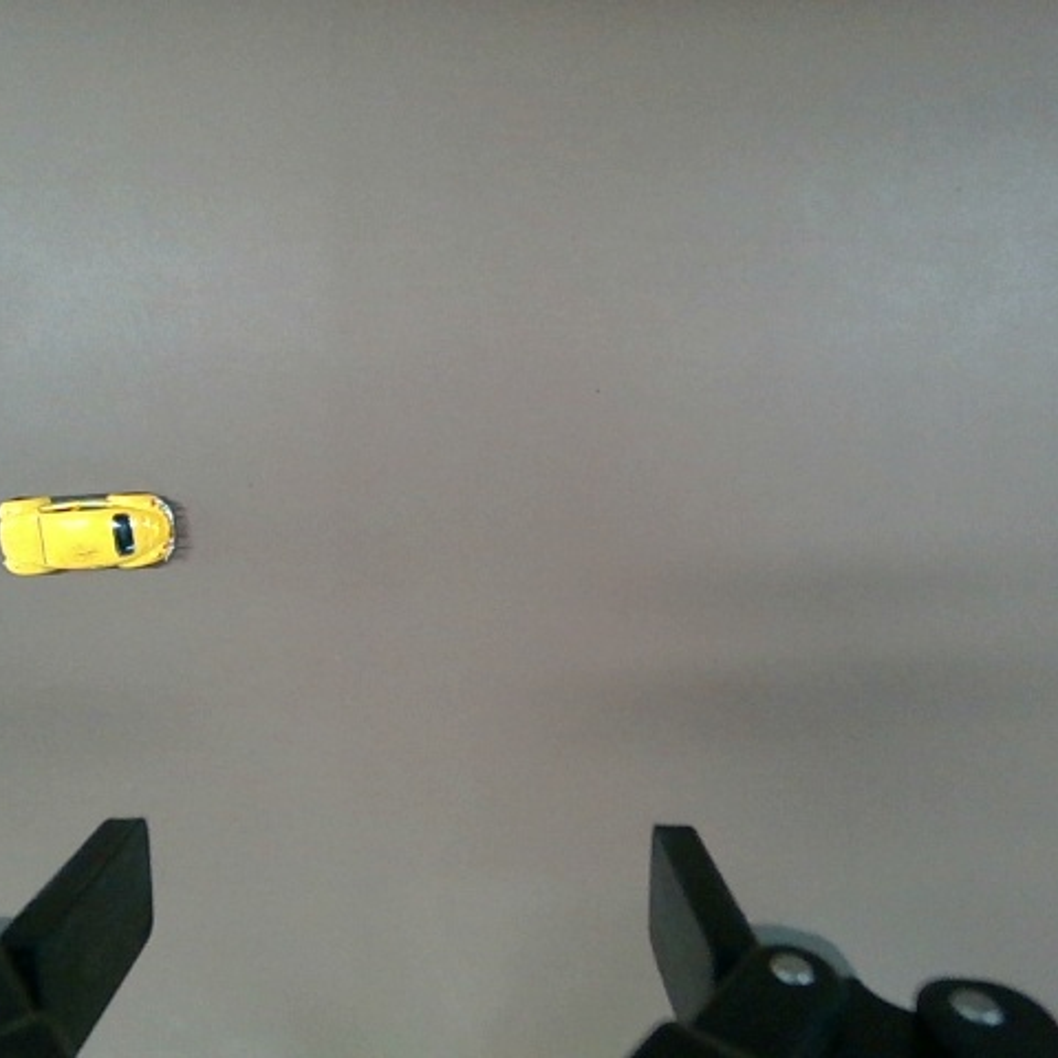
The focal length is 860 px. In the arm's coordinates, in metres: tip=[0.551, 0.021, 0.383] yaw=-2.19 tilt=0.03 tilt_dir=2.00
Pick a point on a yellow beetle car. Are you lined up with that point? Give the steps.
Yellow beetle car: at (102, 530)
Spot straight below the gripper: (449, 543)
Gap right in the picture ≈ -0.206 m
Gap up in the picture ≈ 0.014 m
Picture right, in the arm's axes = (cos(yaw), sin(yaw)) = (cos(-2.19), sin(-2.19)) = (-0.580, -0.814)
Picture up, in the arm's axes = (-sin(yaw), cos(yaw)) = (0.814, -0.580)
Move = gap right × picture right + gap up × picture up = -0.206 × (-0.580, -0.814) + 0.014 × (0.814, -0.580) = (0.131, 0.160) m
New position = tip + move = (0.551, 0.021) + (0.131, 0.160) = (0.682, 0.181) m
Distance to move = √(0.131² + 0.160²) = 0.207 m
Lined up (within 0.02 m)? 0.207 ≥ 0.02, so no
